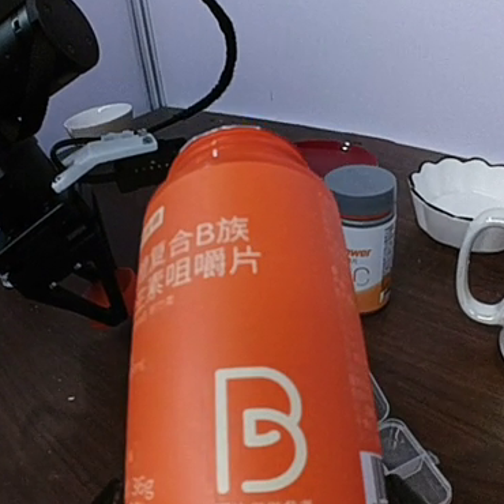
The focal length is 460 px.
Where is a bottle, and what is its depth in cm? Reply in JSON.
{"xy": [256, 481], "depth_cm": 6.3}
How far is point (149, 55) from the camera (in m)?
0.915
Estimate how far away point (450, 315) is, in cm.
34.4
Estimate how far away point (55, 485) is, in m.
0.254
